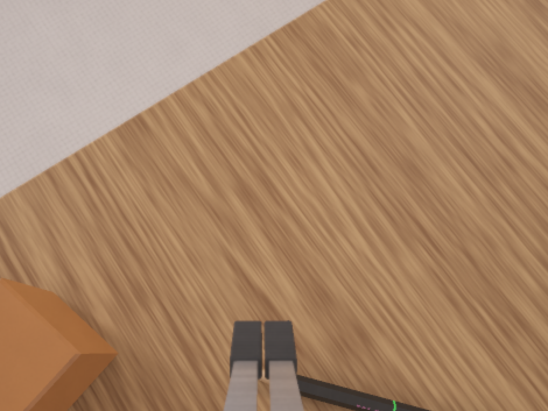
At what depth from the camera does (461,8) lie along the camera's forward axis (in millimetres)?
305

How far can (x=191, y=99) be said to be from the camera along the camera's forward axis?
0.930 feet

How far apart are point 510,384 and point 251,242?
147mm

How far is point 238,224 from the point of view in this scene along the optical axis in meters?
0.263

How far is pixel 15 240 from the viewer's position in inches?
10.13

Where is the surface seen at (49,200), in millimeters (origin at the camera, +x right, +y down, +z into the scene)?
(-122, -2, 264)

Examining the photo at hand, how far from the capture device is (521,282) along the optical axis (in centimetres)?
25.8

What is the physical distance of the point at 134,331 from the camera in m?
0.246

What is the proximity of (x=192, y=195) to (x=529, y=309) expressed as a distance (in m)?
0.186

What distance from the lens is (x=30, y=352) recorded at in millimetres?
189

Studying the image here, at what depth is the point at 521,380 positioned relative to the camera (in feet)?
0.801

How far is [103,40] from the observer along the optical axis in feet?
4.146

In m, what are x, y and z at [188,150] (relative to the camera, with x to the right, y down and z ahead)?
(-0.048, -0.030, 0.275)

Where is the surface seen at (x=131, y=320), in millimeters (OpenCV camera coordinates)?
(-73, 59, 247)

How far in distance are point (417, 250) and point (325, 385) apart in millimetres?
86

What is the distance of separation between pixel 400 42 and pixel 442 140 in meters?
0.065
